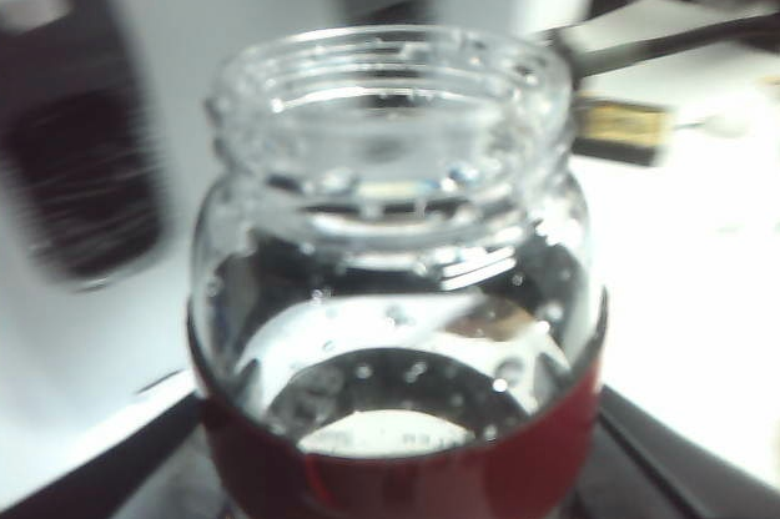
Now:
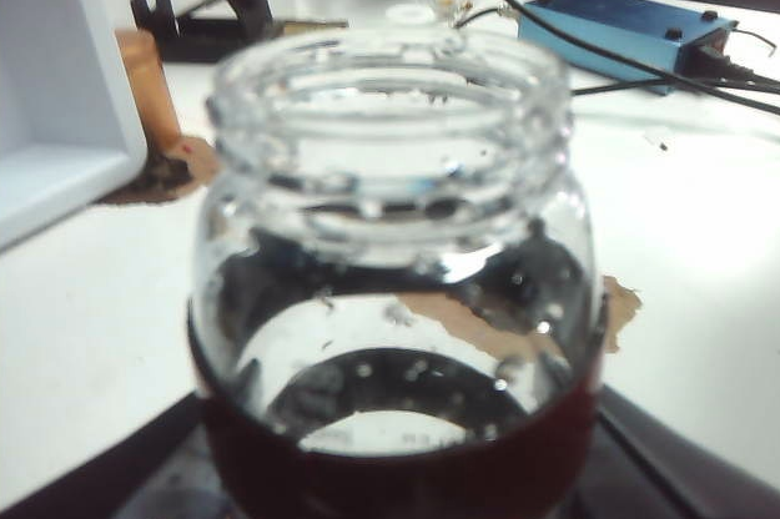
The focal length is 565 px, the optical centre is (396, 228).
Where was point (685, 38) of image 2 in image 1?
out of view
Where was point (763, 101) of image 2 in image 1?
out of view
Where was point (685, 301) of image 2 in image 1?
out of view
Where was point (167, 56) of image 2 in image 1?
hidden
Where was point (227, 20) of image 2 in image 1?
hidden
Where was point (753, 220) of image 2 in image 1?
out of view
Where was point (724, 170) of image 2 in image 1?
out of view
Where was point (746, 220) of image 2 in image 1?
out of view
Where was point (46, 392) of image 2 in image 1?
out of view
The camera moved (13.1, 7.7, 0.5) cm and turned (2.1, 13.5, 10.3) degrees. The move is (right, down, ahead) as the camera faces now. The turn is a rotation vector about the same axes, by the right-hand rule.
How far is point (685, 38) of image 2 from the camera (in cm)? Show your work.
Same point in image 1: out of view, so can't triangulate
Depth by eye ≈ 42.6 cm
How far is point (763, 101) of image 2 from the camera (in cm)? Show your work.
Same point in image 1: out of view, so can't triangulate
Depth by eye ≈ 41.2 cm
